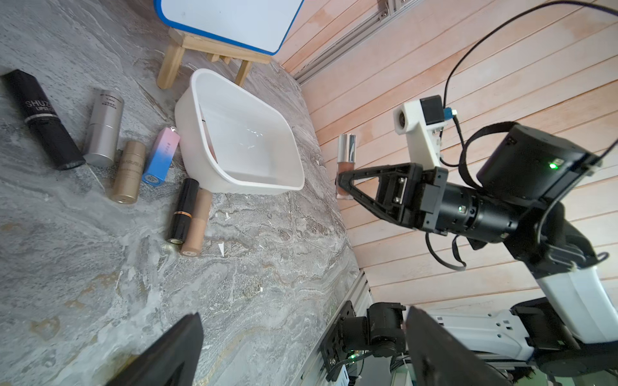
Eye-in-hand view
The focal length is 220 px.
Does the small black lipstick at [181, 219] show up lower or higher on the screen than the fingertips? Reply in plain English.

In the camera image, the small black lipstick at [181, 219] appears higher than the fingertips.

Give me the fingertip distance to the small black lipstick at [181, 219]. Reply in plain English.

Right now, the small black lipstick at [181, 219] is 20.9 centimetres from the gripper tips.

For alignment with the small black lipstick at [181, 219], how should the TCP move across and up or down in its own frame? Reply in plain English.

To line the gripper up with the small black lipstick at [181, 219] in its own frame, it should move 14.0 centimetres left and 4.5 centimetres down.

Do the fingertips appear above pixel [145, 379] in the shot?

Yes.

